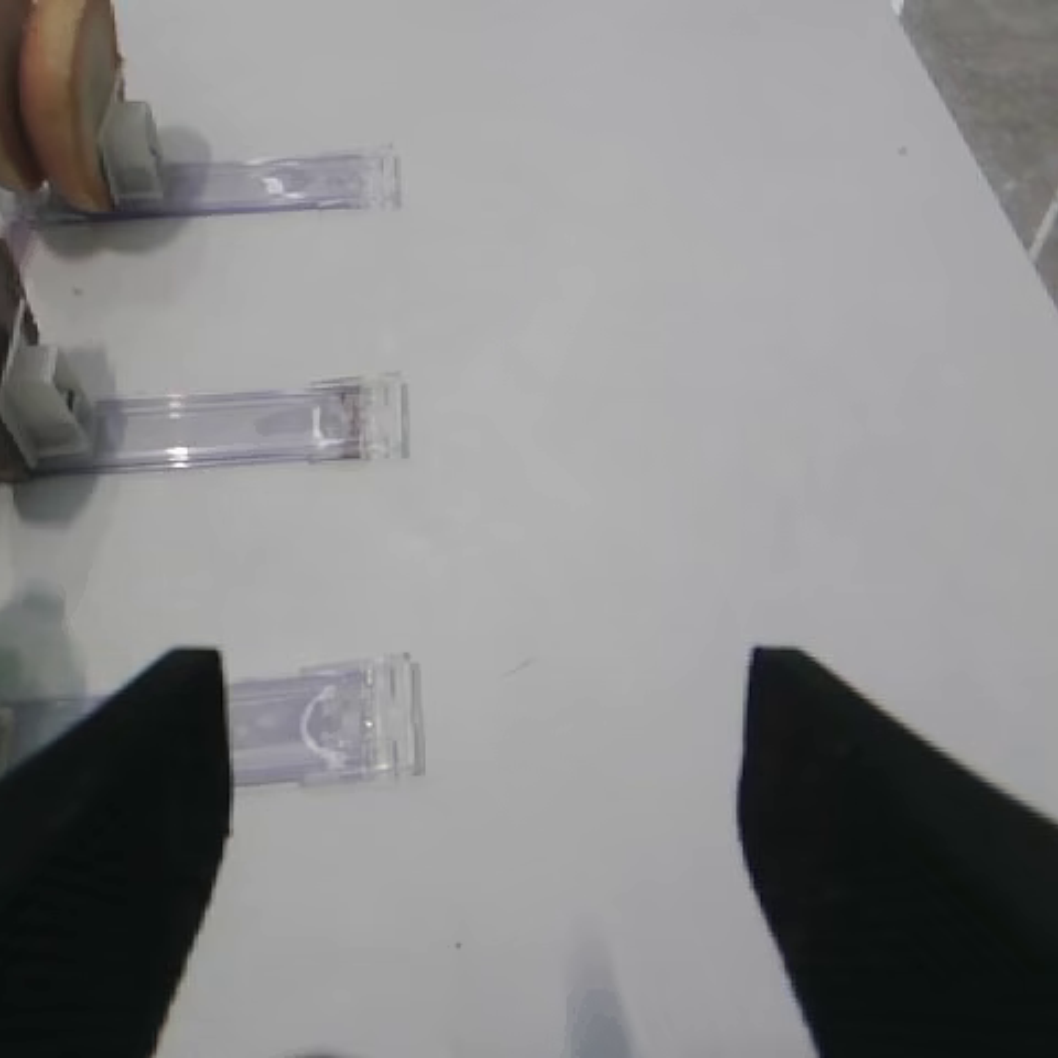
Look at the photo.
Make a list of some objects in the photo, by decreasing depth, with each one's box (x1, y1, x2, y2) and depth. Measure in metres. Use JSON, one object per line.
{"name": "clear plastic holder", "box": [33, 73, 401, 227], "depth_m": 0.484}
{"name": "clear plastic holder", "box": [35, 375, 408, 476], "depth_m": 0.417}
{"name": "clear plastic holder", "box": [9, 655, 425, 787], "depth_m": 0.343}

